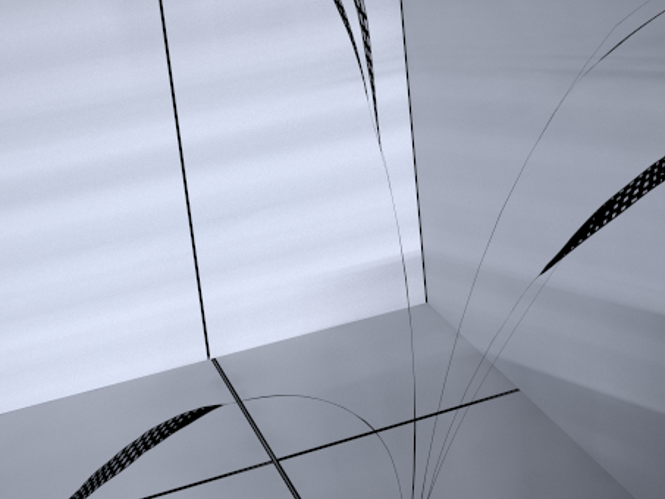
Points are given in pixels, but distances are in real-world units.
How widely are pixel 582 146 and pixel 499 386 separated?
79 centimetres

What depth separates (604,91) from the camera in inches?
92.8

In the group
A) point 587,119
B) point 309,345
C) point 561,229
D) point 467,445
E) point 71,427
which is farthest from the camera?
point 309,345

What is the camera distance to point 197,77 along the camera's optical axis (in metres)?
3.08

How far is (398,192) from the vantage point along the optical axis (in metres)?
3.38

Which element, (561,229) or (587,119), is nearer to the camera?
(587,119)

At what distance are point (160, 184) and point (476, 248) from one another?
0.78m

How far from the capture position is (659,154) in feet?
7.32

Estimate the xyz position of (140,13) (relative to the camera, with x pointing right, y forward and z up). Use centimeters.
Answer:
(-45, 298, 55)

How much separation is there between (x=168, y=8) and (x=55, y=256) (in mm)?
649

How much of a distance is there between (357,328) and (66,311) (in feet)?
2.46

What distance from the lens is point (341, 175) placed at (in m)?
3.31

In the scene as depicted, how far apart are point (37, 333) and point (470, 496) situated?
113cm

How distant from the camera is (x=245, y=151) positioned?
126 inches

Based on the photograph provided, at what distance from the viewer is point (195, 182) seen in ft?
10.4

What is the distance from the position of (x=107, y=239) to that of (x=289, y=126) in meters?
0.52

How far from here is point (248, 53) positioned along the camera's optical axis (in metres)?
3.11

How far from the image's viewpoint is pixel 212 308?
331 centimetres

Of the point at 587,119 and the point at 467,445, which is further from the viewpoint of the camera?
the point at 467,445

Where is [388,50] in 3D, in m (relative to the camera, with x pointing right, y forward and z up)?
(0.14, 3.23, 0.50)

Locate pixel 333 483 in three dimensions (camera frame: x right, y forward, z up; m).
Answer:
(0.00, 2.80, -0.48)

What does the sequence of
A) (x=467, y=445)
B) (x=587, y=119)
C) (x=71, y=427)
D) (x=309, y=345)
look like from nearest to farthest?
1. (x=587, y=119)
2. (x=467, y=445)
3. (x=71, y=427)
4. (x=309, y=345)
